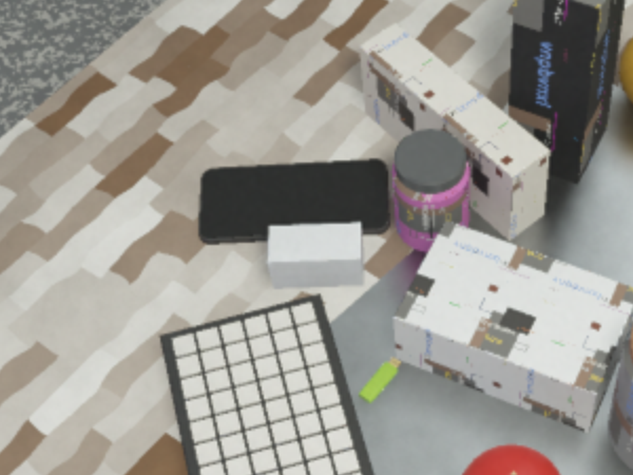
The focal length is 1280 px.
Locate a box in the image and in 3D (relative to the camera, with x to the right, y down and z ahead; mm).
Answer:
(515, 324), at (147, 64, 934)

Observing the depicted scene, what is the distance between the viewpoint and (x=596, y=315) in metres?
0.932

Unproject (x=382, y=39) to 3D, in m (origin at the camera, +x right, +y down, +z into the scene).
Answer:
(0.056, -0.167, 1.075)

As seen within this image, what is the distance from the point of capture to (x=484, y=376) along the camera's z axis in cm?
95.5

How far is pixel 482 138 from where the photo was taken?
3.298ft

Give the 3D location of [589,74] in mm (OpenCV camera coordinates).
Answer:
(209, -125, 966)

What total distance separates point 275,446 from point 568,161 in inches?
13.48

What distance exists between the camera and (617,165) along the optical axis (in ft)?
3.570

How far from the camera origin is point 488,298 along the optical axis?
37.37 inches

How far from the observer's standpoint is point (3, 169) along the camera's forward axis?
1149 mm

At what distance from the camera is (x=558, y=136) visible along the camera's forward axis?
1.043 m

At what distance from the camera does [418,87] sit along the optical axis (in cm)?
104.1
